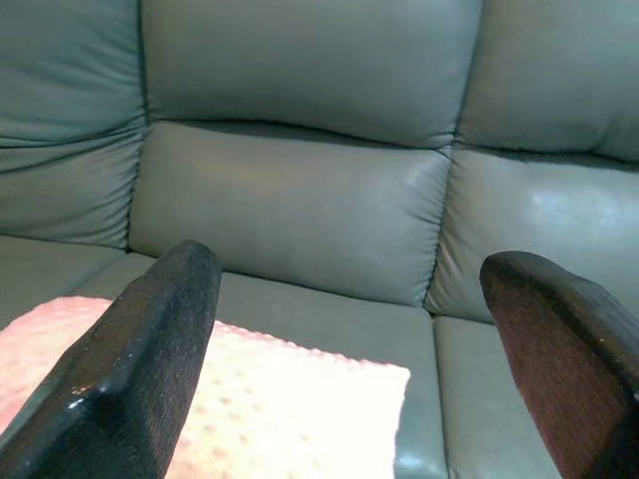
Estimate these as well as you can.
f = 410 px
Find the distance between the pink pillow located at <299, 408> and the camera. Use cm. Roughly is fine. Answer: About 34 cm from the camera.
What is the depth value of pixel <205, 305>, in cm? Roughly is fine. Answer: Depth: 9 cm.
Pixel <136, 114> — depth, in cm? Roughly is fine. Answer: It's roughly 74 cm from the lens.
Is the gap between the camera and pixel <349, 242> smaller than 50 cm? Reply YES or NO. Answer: NO
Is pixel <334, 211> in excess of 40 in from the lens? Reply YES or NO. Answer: NO
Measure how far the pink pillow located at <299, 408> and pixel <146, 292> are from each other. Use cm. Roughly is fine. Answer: Just about 30 cm.
